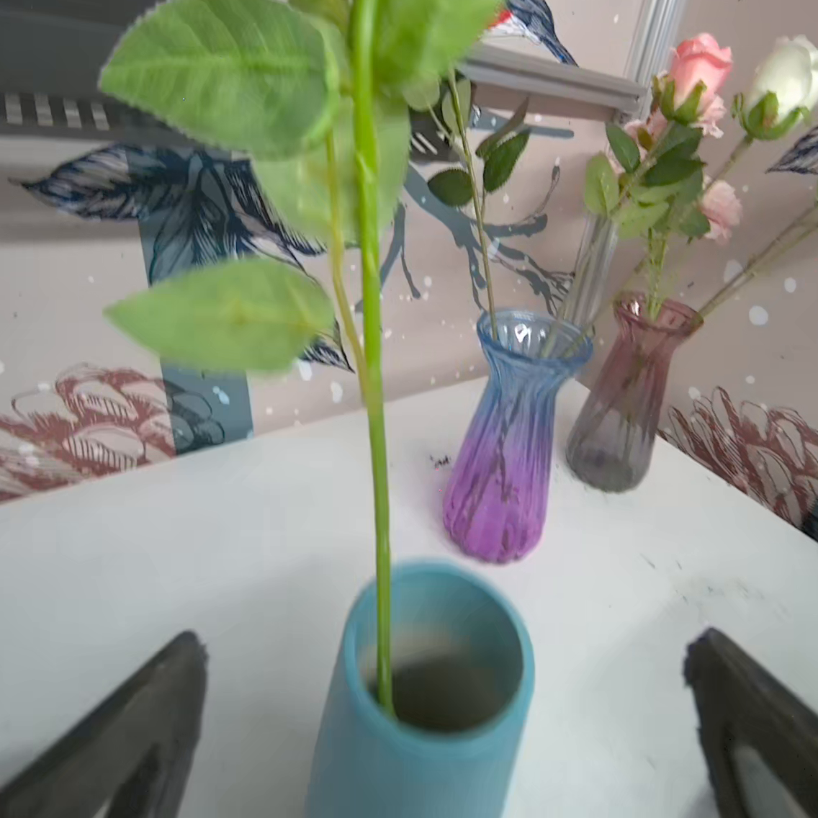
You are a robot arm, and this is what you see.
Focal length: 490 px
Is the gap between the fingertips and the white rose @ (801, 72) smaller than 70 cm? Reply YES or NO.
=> YES
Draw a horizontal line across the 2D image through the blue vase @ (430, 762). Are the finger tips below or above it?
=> above
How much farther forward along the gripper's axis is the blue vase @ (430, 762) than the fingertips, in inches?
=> 1.0
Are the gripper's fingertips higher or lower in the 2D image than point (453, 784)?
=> higher
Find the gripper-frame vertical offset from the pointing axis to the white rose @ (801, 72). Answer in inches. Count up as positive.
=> 4.4
